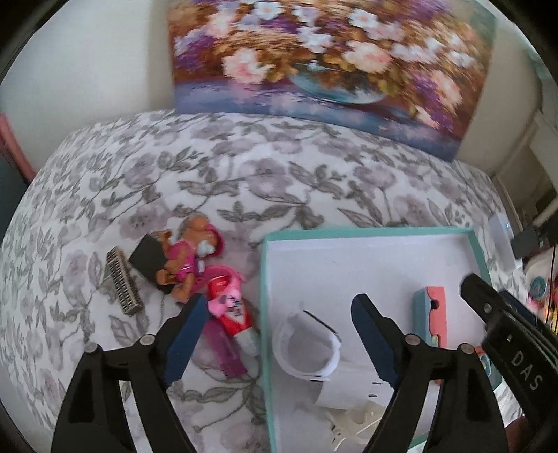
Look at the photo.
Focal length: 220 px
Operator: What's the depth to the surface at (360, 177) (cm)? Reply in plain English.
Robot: The range from the camera to the surface at (360, 177) is 27.9 cm.
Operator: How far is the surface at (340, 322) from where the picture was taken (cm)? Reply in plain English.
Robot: Seen from the camera, the surface at (340, 322) lies at a depth of 18.6 cm.
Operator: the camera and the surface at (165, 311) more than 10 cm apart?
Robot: Yes.
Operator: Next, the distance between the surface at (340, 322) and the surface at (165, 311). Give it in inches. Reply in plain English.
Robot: Measured in 3D, the distance from the surface at (340, 322) to the surface at (165, 311) is 6.8 in.
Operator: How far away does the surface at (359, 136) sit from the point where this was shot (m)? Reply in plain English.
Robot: The surface at (359, 136) is at a depth of 0.331 m.
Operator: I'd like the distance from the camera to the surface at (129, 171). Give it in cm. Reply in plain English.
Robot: From where the picture was taken, the surface at (129, 171) is about 27.7 cm away.
